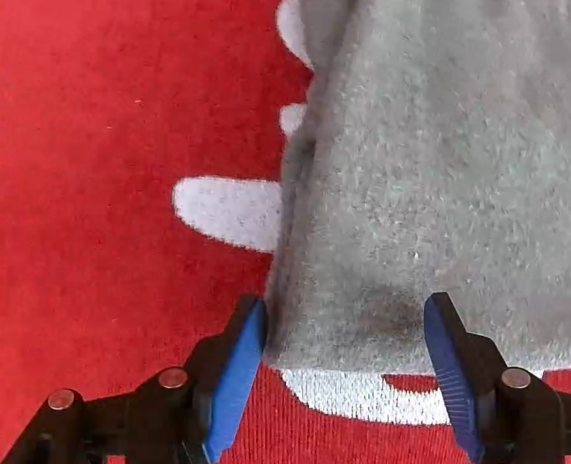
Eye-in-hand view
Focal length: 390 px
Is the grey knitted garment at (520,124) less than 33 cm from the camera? Yes
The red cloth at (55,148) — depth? 17 cm
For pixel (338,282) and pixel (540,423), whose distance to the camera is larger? Pixel (338,282)
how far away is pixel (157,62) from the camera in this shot 17 cm
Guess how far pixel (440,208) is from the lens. 13 cm
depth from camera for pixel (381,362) 13 cm
